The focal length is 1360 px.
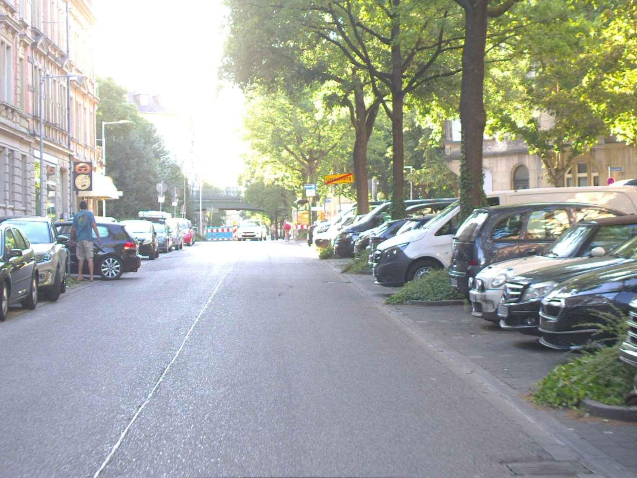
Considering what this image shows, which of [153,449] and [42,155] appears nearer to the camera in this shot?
[153,449]

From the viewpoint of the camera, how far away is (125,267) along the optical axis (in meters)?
33.9

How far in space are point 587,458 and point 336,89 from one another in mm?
43980

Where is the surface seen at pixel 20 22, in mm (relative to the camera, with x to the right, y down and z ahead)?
(-10642, -7686, 48585)

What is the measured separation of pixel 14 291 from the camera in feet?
68.4

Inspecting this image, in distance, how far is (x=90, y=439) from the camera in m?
9.33

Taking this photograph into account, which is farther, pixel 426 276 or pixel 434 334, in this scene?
pixel 426 276

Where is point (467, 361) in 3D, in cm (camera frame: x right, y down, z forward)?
(157, 128, 1439)

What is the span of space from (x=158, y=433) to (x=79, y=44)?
59.5 meters

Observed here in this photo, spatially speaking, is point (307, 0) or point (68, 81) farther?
point (68, 81)

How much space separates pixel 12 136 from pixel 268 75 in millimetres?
10024

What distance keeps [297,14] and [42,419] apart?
2210cm

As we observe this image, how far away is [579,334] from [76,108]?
54.1 meters

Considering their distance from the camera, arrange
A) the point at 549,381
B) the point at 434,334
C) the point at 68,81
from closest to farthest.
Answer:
the point at 549,381, the point at 434,334, the point at 68,81

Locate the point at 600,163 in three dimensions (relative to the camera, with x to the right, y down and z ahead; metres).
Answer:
(13.76, -3.64, 66.74)

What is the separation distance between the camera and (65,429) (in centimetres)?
980

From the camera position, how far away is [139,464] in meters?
8.40

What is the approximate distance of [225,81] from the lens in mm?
47732

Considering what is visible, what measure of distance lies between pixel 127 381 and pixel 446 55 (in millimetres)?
28423

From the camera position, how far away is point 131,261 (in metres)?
33.9

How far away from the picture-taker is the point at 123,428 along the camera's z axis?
32.1 ft

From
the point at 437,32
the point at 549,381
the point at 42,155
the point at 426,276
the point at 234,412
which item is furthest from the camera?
the point at 42,155

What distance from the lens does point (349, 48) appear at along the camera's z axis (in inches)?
1519
